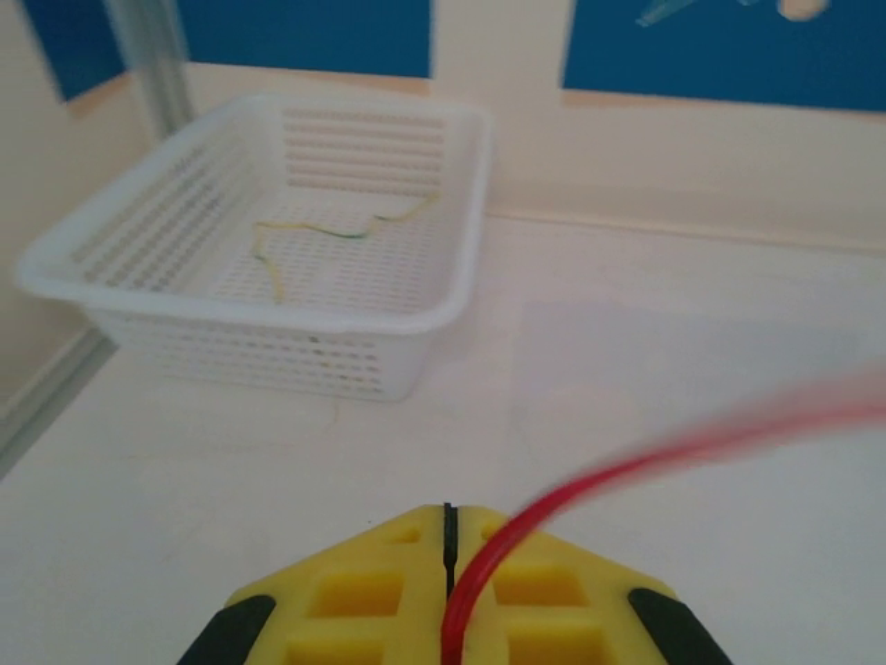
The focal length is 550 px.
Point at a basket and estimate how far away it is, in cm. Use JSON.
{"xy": [291, 245], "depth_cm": 50.8}
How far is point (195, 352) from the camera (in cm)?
34.5
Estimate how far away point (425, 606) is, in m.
0.061
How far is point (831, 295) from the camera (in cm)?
49.5
